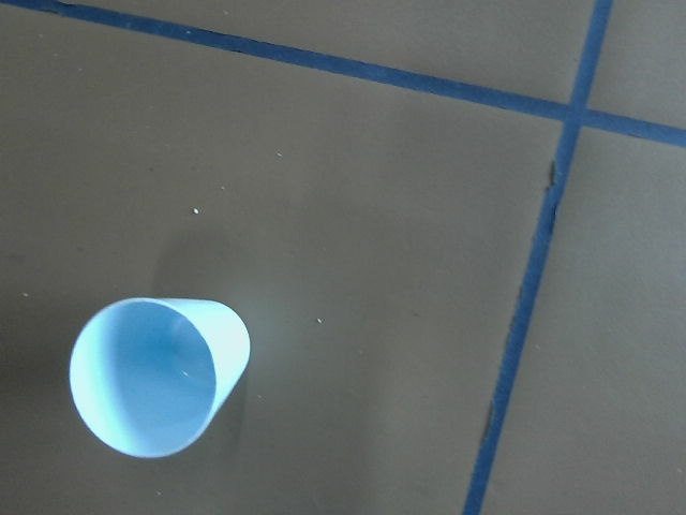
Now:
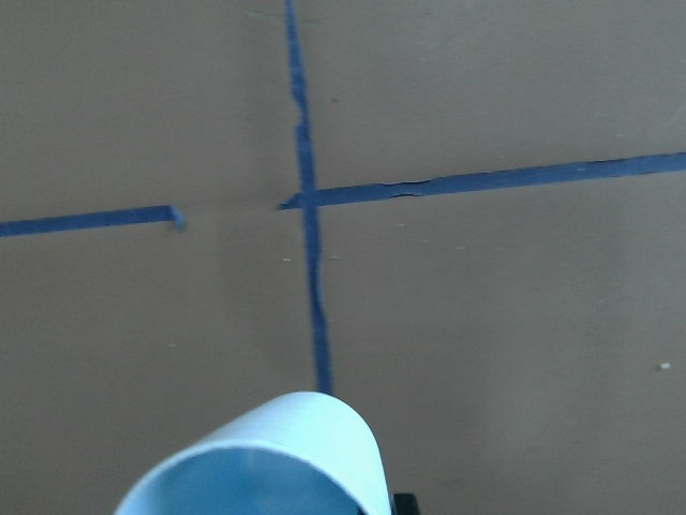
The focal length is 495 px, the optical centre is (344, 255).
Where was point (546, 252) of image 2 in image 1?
[140, 92]
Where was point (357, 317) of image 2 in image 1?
out of view
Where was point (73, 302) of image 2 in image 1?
out of view
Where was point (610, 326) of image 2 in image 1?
[168, 167]
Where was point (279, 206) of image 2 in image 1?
out of view
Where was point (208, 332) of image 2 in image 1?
out of view
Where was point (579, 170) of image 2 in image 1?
[186, 32]
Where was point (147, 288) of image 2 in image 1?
out of view
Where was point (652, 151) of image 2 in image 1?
[244, 35]
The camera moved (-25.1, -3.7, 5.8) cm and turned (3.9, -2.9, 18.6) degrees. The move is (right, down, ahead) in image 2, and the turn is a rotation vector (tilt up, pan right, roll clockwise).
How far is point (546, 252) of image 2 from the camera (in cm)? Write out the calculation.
In image 1: (140, 92)
Lens distortion: small
Without the rotation = (140, 92) rotated by (-3.9, 2.9, -18.6) degrees = (137, 197)
Disparity in x = 137 - 546 = -409 px
Pixels from centre = 137 - 344 = -207 px
Depth = (focal length * move right - pixels from centre * move ahead) / disparity = (495 * (-25.1) - (-207) * 5.8) / (-409) = (-12424.5 - (-1200.6)) / (-409) = -11223.9 / (-409) = 27.4 cm
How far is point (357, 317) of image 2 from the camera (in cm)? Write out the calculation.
In image 1: out of view, so can't triangulate
Estimated depth: about 28.9 cm
